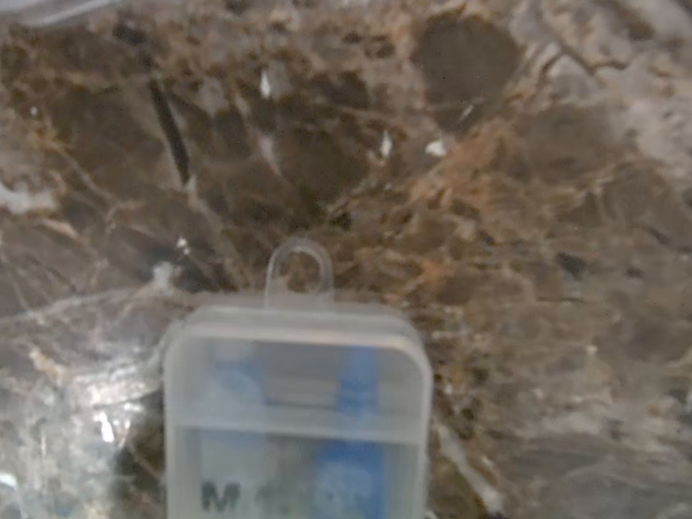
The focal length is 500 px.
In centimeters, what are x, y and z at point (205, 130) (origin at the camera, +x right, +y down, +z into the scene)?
(-2.4, -2.0, 8.3)

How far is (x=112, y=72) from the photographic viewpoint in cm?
8.0

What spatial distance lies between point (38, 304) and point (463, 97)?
83mm

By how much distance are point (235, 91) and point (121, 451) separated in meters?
0.07

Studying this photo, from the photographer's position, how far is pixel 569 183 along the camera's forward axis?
86 mm

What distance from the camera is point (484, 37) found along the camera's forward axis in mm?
81

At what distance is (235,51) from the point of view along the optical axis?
8.0 centimetres

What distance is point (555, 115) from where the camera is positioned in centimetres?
8.4

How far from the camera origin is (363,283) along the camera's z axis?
0.292ft

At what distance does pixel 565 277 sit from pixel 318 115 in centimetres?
4.9

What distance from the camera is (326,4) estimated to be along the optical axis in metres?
0.08

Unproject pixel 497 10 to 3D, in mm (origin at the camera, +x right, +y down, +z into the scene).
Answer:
(22, -35, 81)

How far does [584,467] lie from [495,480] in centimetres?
1.6

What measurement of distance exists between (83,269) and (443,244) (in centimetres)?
6.5

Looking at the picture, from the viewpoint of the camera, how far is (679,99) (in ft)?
0.28

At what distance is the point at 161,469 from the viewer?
9.6 cm

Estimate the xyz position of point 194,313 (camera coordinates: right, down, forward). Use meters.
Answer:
(-0.028, 0.009, 0.088)
